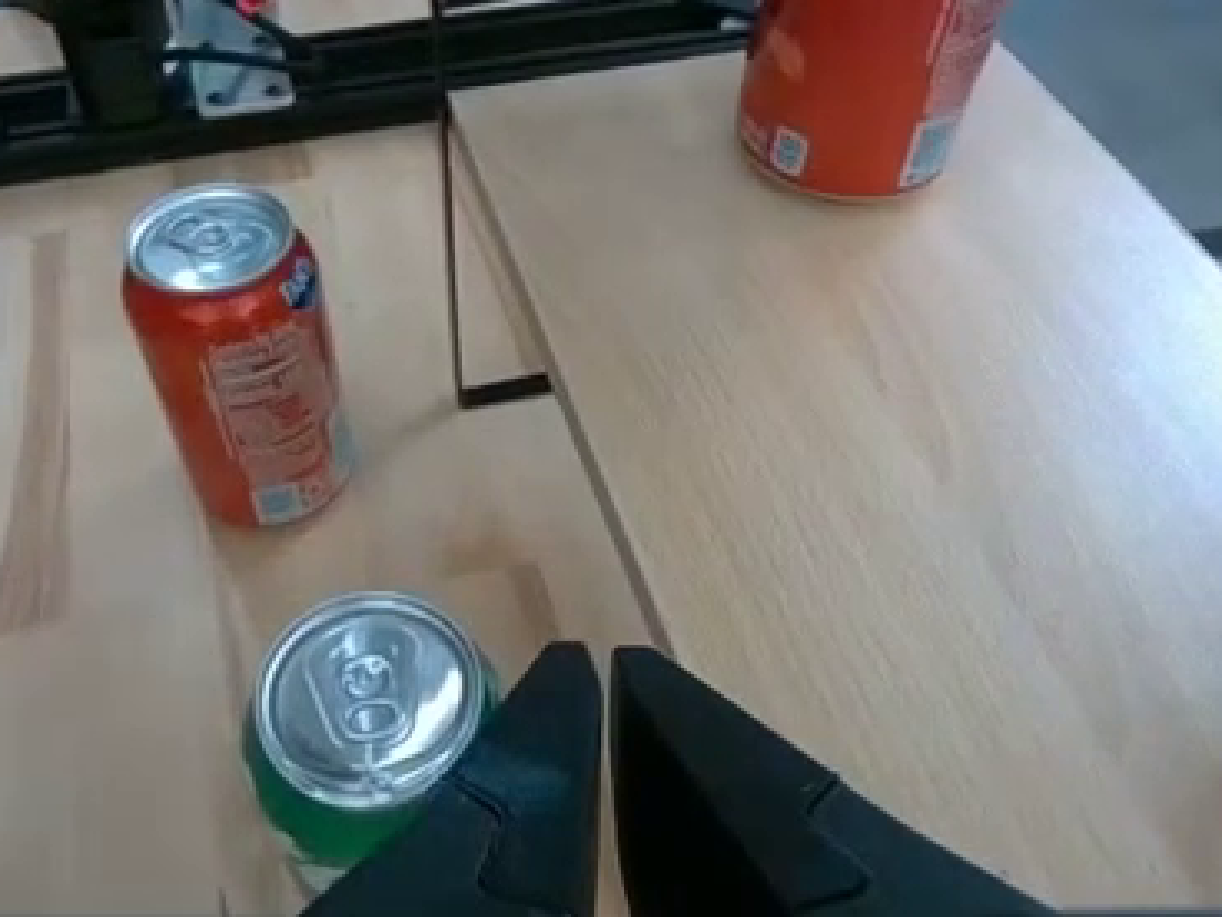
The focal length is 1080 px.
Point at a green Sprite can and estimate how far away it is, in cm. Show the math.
Location: (376, 686)
Edge pixels: (263, 809), (449, 623)
Span in pixels = sqrt((449 - 263)**2 + (809 - 623)**2) = 263 px
Actual span ~ 6.0 cm
Depth = focal length * actual span / span in pixels = 1080 * 6.0 / 263 = 24.6 cm
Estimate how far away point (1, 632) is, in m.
0.400
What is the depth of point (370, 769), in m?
0.236
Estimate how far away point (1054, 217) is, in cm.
32.0
